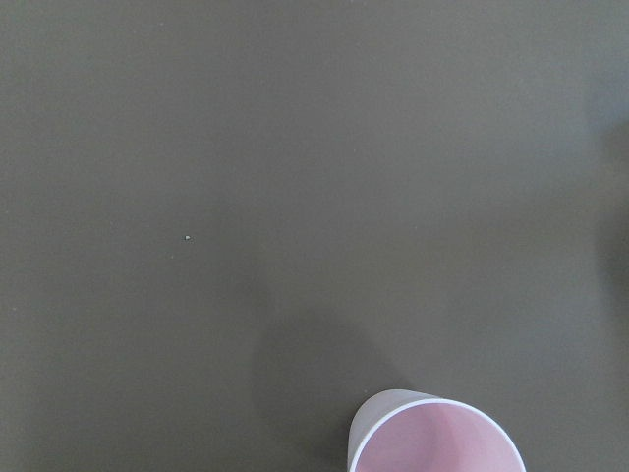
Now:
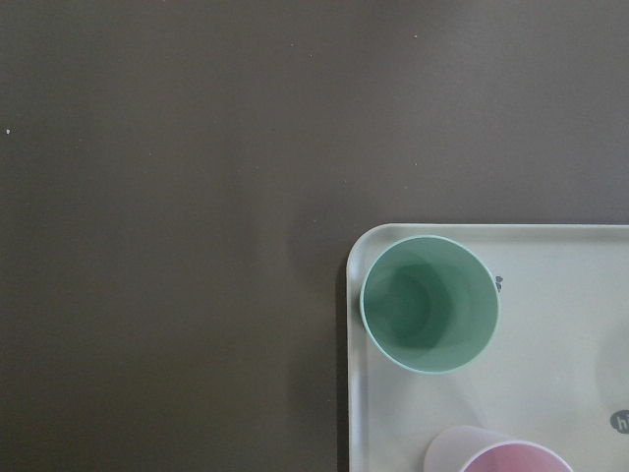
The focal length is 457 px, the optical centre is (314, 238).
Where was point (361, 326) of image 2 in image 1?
out of view
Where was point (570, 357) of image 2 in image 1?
out of view
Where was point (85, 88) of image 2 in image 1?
out of view
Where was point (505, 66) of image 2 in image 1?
out of view
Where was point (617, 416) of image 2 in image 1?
out of view
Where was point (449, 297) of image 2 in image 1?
out of view
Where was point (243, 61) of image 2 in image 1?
out of view
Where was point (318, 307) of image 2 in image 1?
out of view
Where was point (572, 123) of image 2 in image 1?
out of view
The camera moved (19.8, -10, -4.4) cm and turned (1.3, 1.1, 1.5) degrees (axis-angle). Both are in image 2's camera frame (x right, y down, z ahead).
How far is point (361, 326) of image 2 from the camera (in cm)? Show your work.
Same point in image 1: out of view, so can't triangulate
Estimated depth ≈ 32.7 cm
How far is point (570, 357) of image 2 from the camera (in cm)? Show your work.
Same point in image 1: out of view, so can't triangulate
Estimated depth ≈ 33.3 cm
